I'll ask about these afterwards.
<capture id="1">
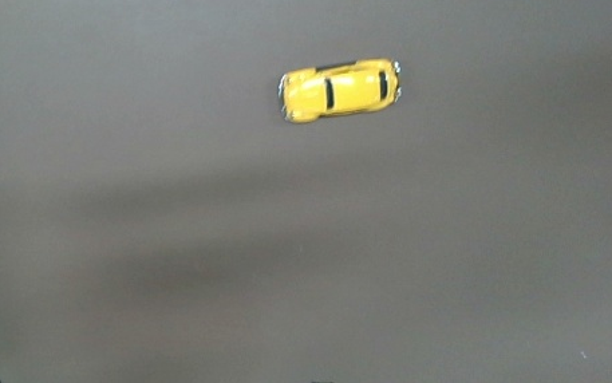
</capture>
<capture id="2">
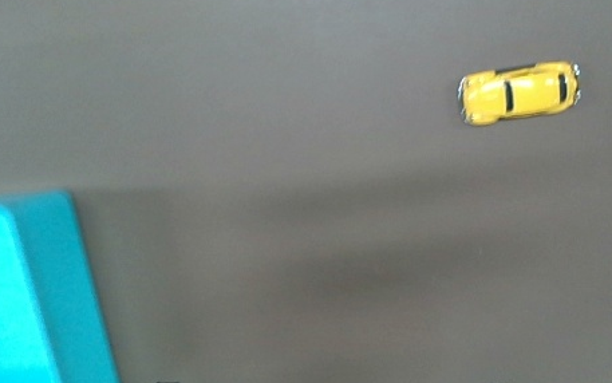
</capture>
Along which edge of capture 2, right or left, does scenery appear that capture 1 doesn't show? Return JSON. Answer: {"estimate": "left"}
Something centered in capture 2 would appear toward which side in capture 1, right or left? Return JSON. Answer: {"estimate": "left"}
